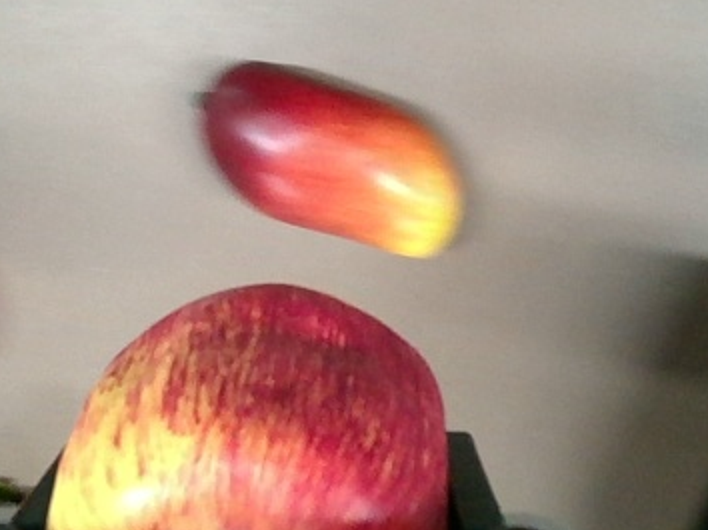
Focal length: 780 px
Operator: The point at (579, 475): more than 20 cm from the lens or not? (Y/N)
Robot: Y
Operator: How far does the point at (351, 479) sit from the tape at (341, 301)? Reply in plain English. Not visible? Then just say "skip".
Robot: skip
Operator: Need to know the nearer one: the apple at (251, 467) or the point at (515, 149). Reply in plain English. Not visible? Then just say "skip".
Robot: The apple at (251, 467) is closest.
